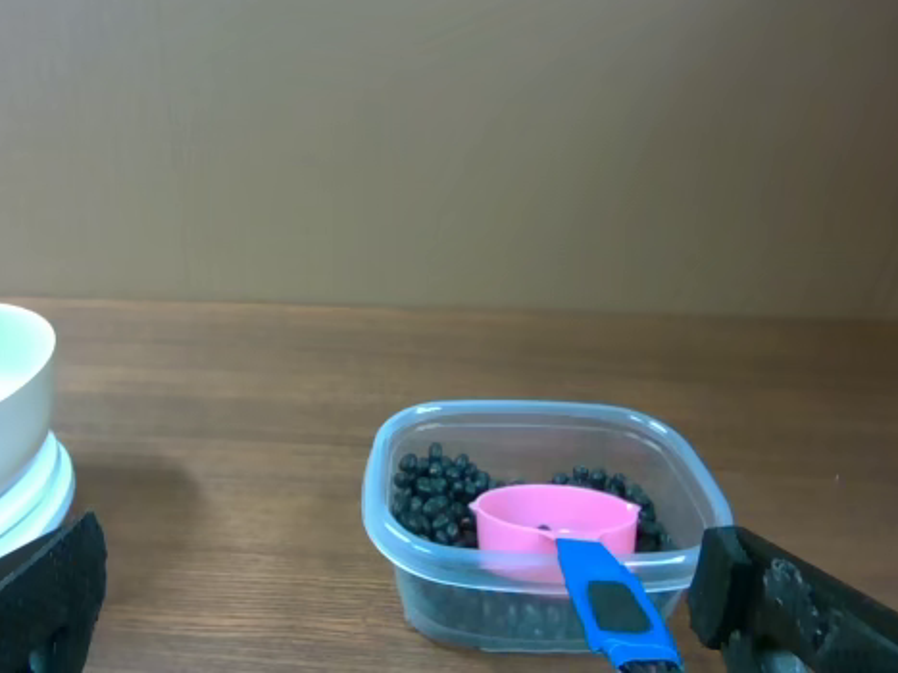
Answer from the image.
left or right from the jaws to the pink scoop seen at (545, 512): right
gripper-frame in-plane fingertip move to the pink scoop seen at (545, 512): right by 0.069 m, then down by 0.150 m
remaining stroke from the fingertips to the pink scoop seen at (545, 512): 0.181 m
